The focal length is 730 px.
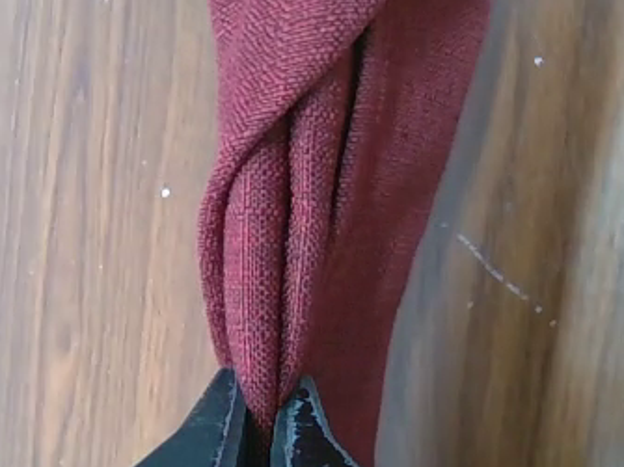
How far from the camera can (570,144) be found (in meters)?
0.195

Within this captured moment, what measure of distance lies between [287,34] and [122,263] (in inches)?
8.14

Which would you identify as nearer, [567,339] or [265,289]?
[265,289]

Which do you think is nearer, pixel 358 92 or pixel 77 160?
pixel 358 92

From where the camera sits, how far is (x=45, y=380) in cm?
34.6

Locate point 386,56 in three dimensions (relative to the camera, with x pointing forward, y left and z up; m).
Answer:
(0.137, -0.014, 0.033)

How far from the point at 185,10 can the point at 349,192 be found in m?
0.190

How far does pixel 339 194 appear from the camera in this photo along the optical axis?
131mm

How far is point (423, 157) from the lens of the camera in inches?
5.92

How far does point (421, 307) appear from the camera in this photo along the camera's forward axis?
220 mm

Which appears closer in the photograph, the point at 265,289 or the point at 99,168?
the point at 265,289

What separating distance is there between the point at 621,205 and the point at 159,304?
183 millimetres

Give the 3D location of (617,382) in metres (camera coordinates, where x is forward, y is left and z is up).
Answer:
(0.183, -0.078, -0.038)

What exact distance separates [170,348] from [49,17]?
0.180 metres

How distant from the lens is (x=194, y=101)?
0.287m

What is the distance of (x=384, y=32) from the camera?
0.447 feet

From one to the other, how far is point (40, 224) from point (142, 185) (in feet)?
0.263

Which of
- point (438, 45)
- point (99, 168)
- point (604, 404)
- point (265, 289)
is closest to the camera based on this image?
point (265, 289)

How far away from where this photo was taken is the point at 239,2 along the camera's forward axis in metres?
0.132

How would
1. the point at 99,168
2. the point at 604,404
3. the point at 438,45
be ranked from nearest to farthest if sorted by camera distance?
the point at 438,45, the point at 604,404, the point at 99,168

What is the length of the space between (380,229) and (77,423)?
0.236m

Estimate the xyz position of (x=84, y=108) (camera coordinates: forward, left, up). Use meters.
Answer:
(0.335, 0.104, 0.057)

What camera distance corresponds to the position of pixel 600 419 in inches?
7.30
